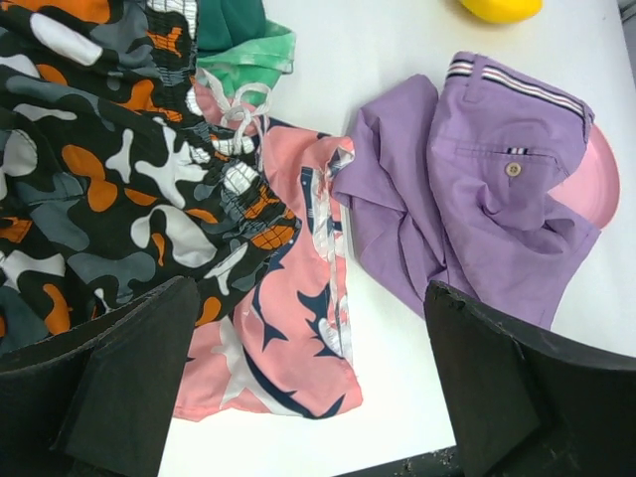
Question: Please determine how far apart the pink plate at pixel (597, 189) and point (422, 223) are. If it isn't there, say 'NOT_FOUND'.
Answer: roughly 36.1 centimeters

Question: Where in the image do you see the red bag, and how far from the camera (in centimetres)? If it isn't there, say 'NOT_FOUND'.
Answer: NOT_FOUND

